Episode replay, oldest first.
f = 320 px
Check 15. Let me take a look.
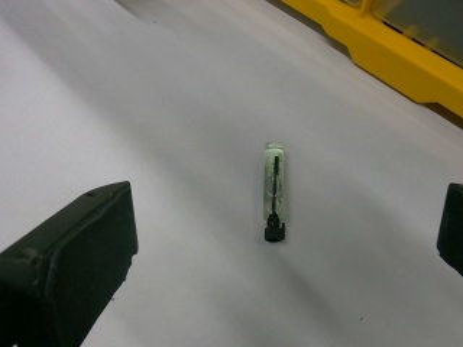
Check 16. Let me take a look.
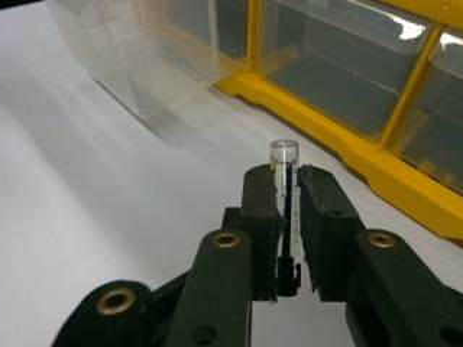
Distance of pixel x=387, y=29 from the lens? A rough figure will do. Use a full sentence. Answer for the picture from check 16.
Pixel x=387, y=29 has a depth from the camera of 146 millimeters.

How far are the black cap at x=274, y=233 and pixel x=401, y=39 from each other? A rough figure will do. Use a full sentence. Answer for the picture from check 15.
As the crow flies, the black cap at x=274, y=233 to pixel x=401, y=39 is 134 millimeters.

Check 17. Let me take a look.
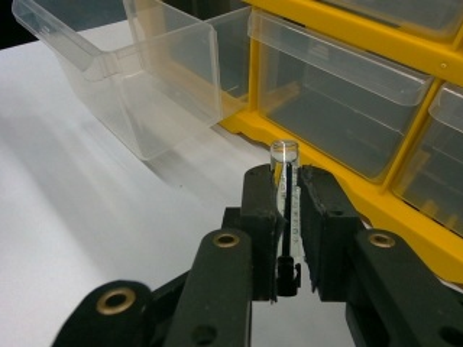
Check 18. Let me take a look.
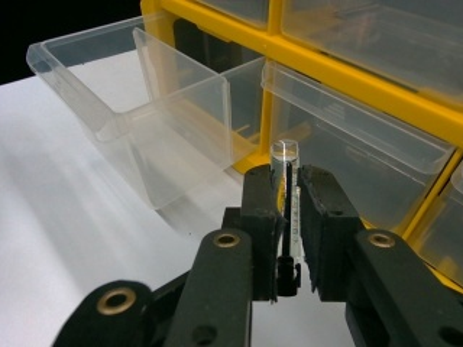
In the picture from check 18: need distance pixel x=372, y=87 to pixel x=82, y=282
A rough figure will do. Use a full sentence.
From pixel x=372, y=87 to pixel x=82, y=282 it is 205 millimeters.

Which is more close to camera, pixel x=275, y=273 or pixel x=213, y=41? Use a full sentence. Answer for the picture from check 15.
Checking pixel x=275, y=273 against pixel x=213, y=41, the one with less depth is pixel x=275, y=273.

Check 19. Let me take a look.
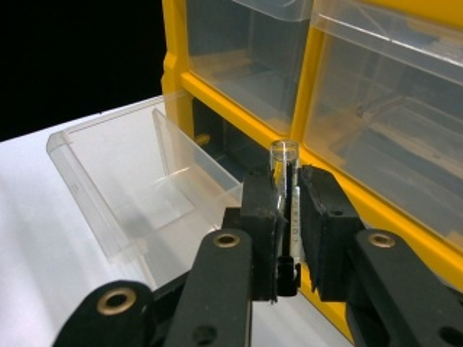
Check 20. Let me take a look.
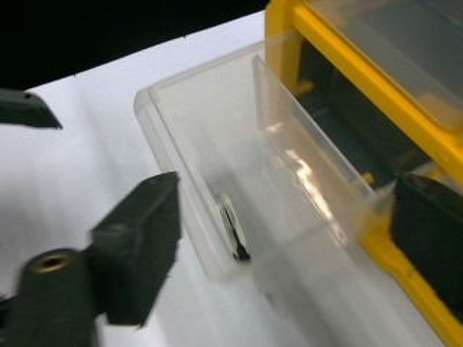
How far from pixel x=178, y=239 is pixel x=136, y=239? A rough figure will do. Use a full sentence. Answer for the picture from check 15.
The direct distance between pixel x=136, y=239 and pixel x=178, y=239 works out to 57 millimeters.

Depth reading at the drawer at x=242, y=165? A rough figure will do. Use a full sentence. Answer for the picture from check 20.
The distance between the camera and the drawer at x=242, y=165 comes out to 268 millimeters.

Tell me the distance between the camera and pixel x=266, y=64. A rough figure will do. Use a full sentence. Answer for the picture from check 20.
Pixel x=266, y=64 sits 205 millimeters from the camera.

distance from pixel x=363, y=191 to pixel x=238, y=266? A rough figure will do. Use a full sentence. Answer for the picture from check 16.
The straight-line distance between pixel x=363, y=191 and pixel x=238, y=266 is 168 millimeters.

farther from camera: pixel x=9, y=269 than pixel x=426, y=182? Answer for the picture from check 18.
yep

